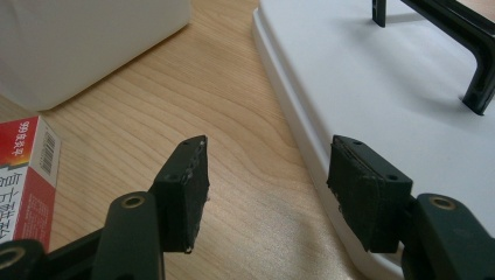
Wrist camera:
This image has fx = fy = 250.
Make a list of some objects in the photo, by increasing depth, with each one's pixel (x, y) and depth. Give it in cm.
red and white box: [29, 151]; 12.3 cm
white plastic container: [397, 89]; 14.5 cm
white plastic container: [51, 51]; 14.8 cm

